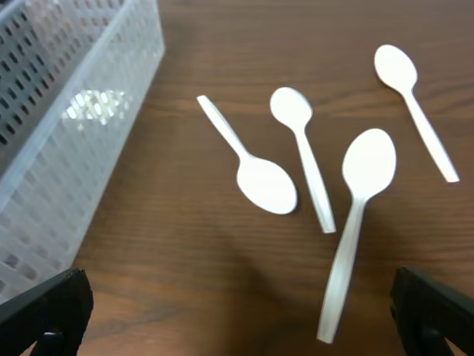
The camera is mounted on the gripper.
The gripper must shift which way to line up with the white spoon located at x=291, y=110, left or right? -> Right.
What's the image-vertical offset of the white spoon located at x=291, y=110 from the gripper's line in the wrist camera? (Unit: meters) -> 0.002 metres up.
